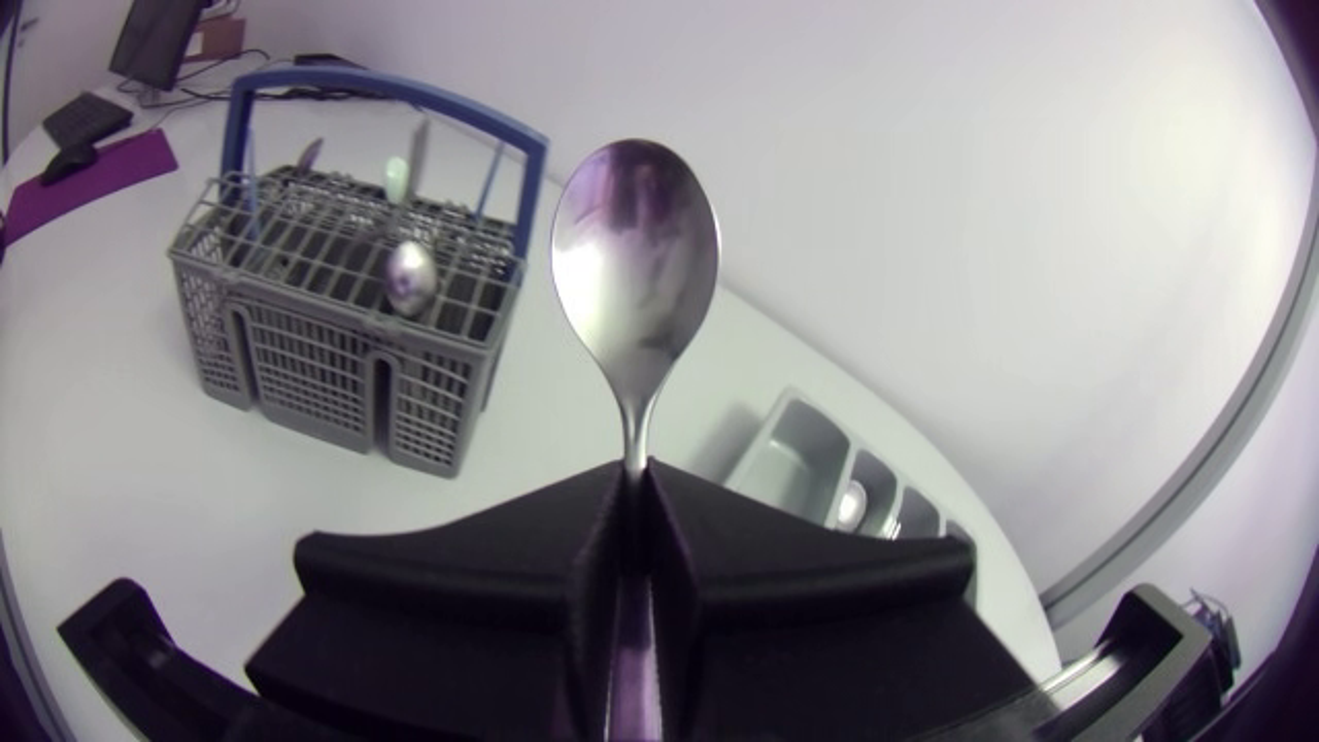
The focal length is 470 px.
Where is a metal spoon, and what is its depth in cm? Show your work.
Pixel: (633, 246)
Edge pixels: (577, 334), (716, 281)
Apparent span = sqrt((716 - 577)^2 + (334 - 281)^2) = 149 px
True span: about 3.4 cm
Depth = focal length * true span / apparent span = 470 * 3.4 / 149 = 10.7 cm
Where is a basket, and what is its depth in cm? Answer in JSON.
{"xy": [367, 378], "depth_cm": 22.5}
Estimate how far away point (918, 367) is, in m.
0.631
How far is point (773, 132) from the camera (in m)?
0.600
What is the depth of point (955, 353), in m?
0.595
